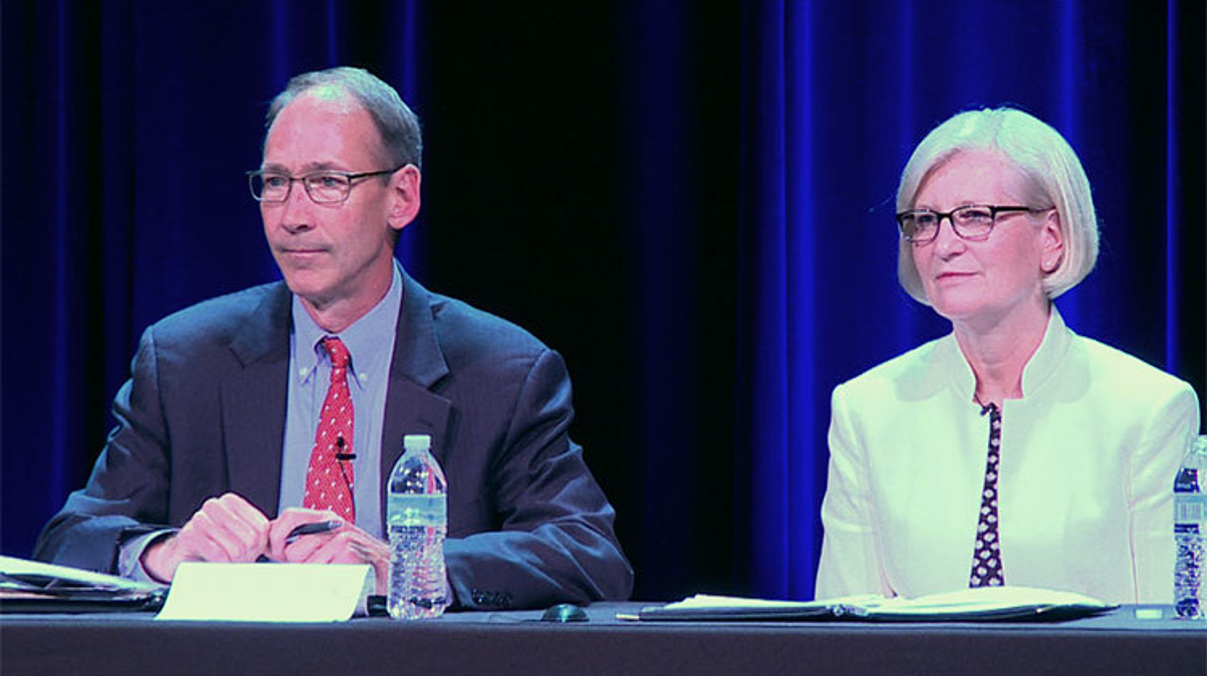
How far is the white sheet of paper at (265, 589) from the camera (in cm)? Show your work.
Edges: (168, 591), (370, 591)
True span ≈ 18.9 cm
Span in the image = 370 - 168 = 202 px
Focal length ≈ 6390 px
Depth = focal length · true span / span in the image = 6390 · 18.9 / 202 = 597.9 cm
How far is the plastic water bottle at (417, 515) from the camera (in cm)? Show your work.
Edges: (417, 434), (417, 619)
True span ≈ 17.8 cm
Span in the image = 619 - 434 = 185 px
Depth = focal length · true span / span in the image = 6390 · 17.8 / 185 = 614.8 cm
